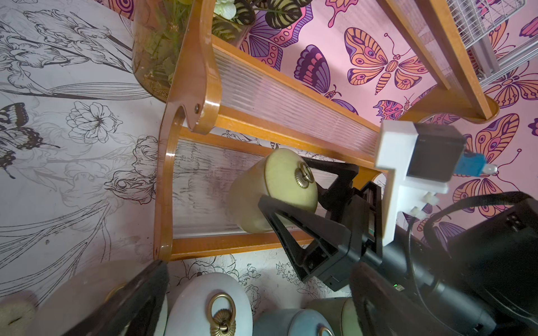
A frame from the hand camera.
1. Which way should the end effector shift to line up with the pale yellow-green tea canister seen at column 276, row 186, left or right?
Right
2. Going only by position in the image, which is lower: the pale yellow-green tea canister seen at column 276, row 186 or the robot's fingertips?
The robot's fingertips
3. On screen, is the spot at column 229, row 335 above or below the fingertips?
Below
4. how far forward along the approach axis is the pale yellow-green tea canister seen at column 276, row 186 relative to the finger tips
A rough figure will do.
0.09m
